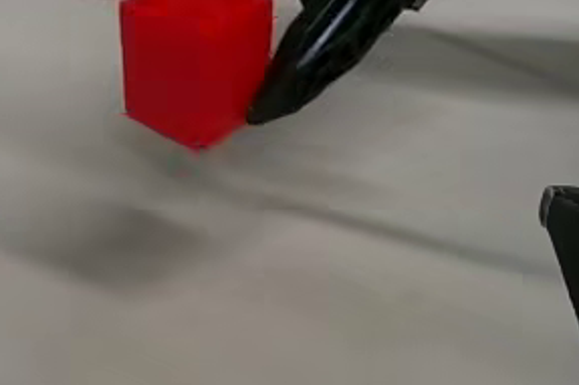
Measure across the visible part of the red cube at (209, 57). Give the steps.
Actual size: about 4.2 cm
Endpoints: (124, 57), (269, 57)
Size in the image = 269 - 124 = 145 px
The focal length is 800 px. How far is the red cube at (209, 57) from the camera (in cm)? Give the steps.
Depth = focal length * actual size / size in the image = 800 * 4.2 / 145 = 23.2 cm
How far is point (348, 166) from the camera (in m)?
0.295
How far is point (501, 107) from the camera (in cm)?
32.5
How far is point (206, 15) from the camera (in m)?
0.214
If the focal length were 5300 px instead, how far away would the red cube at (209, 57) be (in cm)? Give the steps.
Depth = focal length * actual size / size in the image = 5300 * 4.2 / 145 = 153.5 cm
